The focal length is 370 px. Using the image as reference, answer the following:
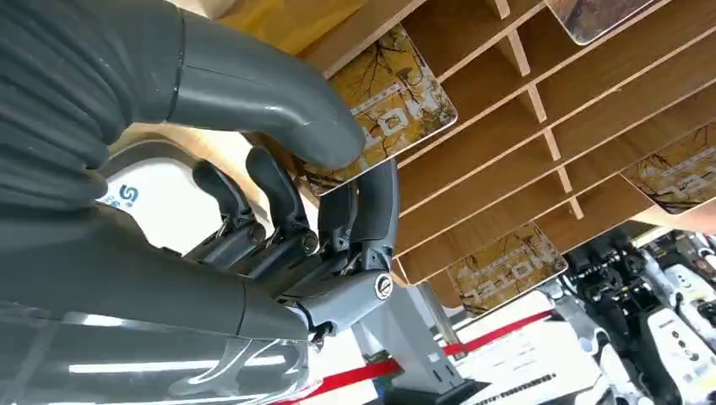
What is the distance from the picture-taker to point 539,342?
7.08 meters

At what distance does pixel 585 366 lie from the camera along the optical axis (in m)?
6.53

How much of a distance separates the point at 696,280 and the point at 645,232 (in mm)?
2191

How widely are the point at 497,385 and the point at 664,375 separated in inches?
262.92

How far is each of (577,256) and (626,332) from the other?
0.40 m

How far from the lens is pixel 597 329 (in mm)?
1624

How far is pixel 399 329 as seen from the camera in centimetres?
141.7

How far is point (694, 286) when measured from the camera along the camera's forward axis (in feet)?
11.43

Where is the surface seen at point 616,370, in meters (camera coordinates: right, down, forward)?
(1.122, 0.721, 1.571)

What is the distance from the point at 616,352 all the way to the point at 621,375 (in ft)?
0.33

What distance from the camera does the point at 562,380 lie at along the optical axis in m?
6.70

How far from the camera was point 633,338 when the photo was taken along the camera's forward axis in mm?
1647

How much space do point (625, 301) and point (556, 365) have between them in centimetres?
615.9

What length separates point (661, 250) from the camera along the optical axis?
12.056 feet

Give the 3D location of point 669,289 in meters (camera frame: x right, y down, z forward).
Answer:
(1.550, 0.423, 1.805)

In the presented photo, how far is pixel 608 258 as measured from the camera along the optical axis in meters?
1.86

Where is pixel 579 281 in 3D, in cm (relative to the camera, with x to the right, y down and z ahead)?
(110.9, 38.3, 181.9)

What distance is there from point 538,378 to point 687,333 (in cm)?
634.3
